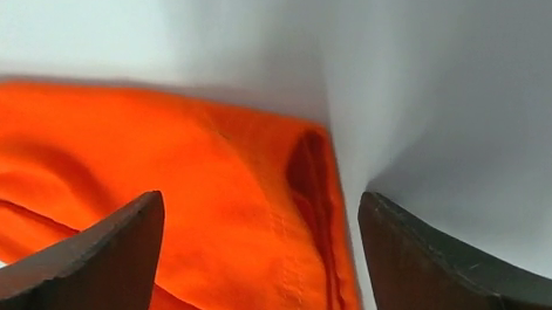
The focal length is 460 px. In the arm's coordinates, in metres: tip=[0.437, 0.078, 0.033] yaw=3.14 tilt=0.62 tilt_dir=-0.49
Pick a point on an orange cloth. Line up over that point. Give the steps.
Orange cloth: at (16, 164)
Going straight down, the gripper lands at: (275, 171)
Error right in the image ≈ -0.146 m
Error up in the image ≈ -0.046 m
Image right, in the arm's axes = (cos(yaw), sin(yaw)) = (cos(3.14), sin(3.14)) = (-1.000, 0.002)
Image up, in the arm's axes = (-sin(yaw), cos(yaw)) = (-0.002, -1.000)
Move = error right × image right + error up × image up = -0.146 × (-1.000, 0.002) + (-0.046) × (-0.002, -1.000) = (0.146, 0.046) m
Target = tip + move = (0.437, 0.078) + (0.146, 0.046) = (0.583, 0.124) m
Distance to move = √(0.146² + 0.046²) = 0.153 m
Lined up before moving (within 0.02 m)? 0.153 ≥ 0.02, so no
